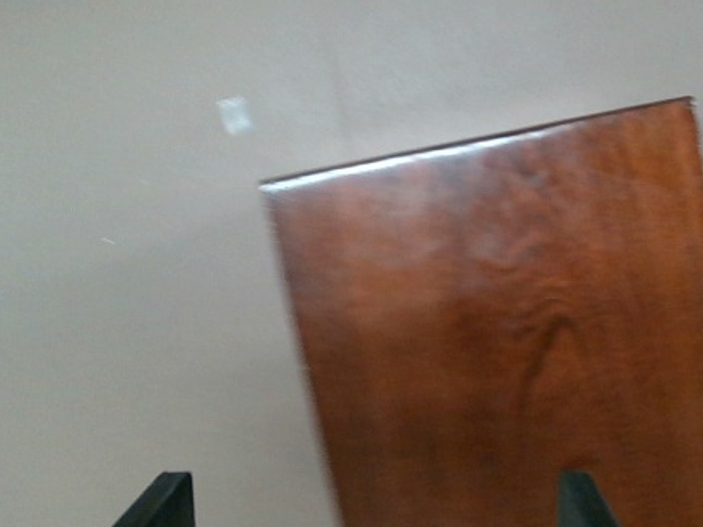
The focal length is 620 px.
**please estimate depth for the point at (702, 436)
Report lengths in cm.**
35.6 centimetres.

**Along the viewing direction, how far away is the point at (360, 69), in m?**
0.559 metres.

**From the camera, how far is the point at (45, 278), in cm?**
61.0 centimetres.

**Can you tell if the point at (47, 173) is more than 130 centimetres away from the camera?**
Nope.

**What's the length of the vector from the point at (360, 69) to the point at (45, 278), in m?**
0.353 metres.

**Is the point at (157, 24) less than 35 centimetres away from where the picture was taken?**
Nope.

